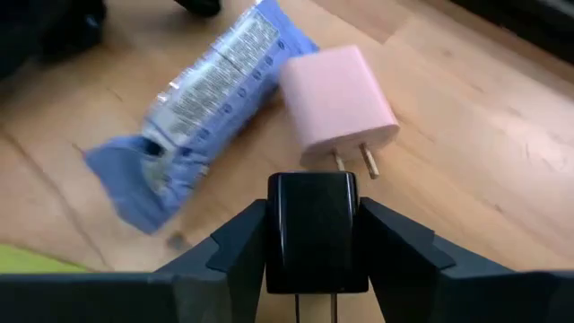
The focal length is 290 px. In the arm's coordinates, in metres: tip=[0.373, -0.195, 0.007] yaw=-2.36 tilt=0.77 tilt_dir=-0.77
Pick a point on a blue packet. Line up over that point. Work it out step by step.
Blue packet: at (202, 99)
Going straight down, the gripper lands at: (316, 211)
Error right in the image ≈ -0.045 m
Error up in the image ≈ 0.045 m
Image right, in the arm's axes = (cos(yaw), sin(yaw)) = (cos(-2.36), sin(-2.36)) = (-0.710, -0.704)
Image up, in the arm's axes = (-sin(yaw), cos(yaw)) = (0.704, -0.710)
Move = error right · image right + error up · image up = -0.045 · (-0.710, -0.704) + 0.045 · (0.704, -0.710) = (0.064, 0.000) m
Goal = tip + move = (0.373, -0.195) + (0.064, 0.000) = (0.437, -0.195) m
Distance to move = √(0.064² + 0.000²) = 0.064 m
Lined up to begin with (within 0.02 m)? 0.064 ≥ 0.02, so no
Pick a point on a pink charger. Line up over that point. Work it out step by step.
Pink charger: at (339, 102)
Going straight down, the gripper lands at: (316, 211)
Error right in the image ≈ 0.010 m
Error up in the image ≈ 0.042 m
Image right, in the arm's axes = (cos(yaw), sin(yaw)) = (cos(-2.36), sin(-2.36)) = (-0.710, -0.704)
Image up, in the arm's axes = (-sin(yaw), cos(yaw)) = (0.704, -0.710)
Move = error right · image right + error up · image up = 0.010 · (-0.710, -0.704) + 0.042 · (0.704, -0.710) = (0.022, -0.037) m
Goal = tip + move = (0.373, -0.195) + (0.022, -0.037) = (0.395, -0.232) m
Distance to move = √(0.022² + (-0.037)²) = 0.043 m
Lined up to begin with (within 0.02 m)? 0.043 ≥ 0.02, so no
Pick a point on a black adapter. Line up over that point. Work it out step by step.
Black adapter: at (313, 215)
Going straight down, the gripper lands at: (316, 211)
Error right in the image ≈ -0.002 m
Error up in the image ≈ -0.005 m
Image right, in the arm's axes = (cos(yaw), sin(yaw)) = (cos(-2.36), sin(-2.36)) = (-0.710, -0.704)
Image up, in the arm's axes = (-sin(yaw), cos(yaw)) = (0.704, -0.710)
Move = error right · image right + error up · image up = -0.002 · (-0.710, -0.704) + (-0.005) · (0.704, -0.710) = (-0.002, 0.005) m
Goal = tip + move = (0.373, -0.195) + (-0.002, 0.005) = (0.371, -0.190) m
Distance to move = √((-0.002)² + 0.005²) = 0.005 m
Lined up to begin with (within 0.02 m)? 0.005 < 0.02, so yes
